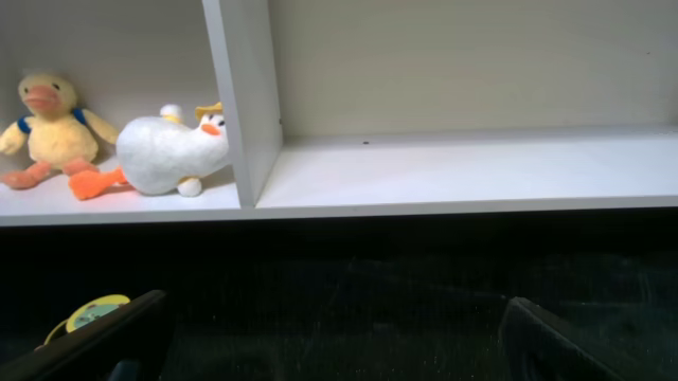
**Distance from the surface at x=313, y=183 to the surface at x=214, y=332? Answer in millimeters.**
approx 166 millimeters

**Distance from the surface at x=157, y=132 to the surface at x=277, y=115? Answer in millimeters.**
approx 153 millimeters

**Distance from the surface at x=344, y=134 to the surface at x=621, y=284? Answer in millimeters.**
approx 348 millimeters

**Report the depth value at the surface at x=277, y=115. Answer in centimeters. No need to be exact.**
Around 44 centimeters.

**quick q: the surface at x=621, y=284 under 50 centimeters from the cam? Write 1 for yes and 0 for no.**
1

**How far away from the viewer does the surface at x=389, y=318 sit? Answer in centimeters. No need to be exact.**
31 centimeters from the camera.

